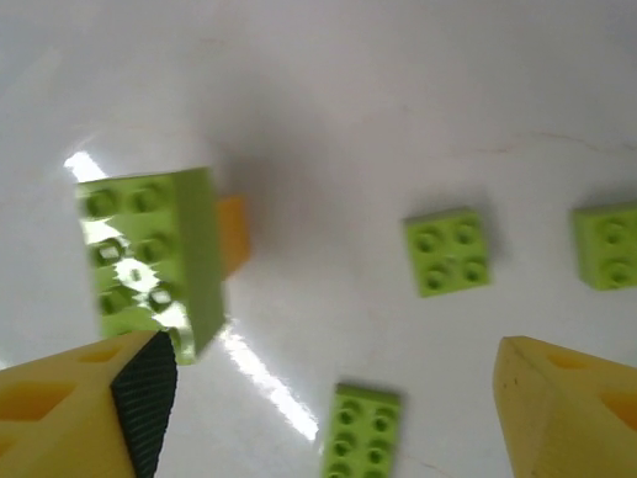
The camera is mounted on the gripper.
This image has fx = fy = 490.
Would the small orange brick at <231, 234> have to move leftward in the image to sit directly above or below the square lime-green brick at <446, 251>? no
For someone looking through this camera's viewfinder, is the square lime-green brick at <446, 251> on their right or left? right
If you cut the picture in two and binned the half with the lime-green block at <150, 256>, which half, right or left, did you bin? left
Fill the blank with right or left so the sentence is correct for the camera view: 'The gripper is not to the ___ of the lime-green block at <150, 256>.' left
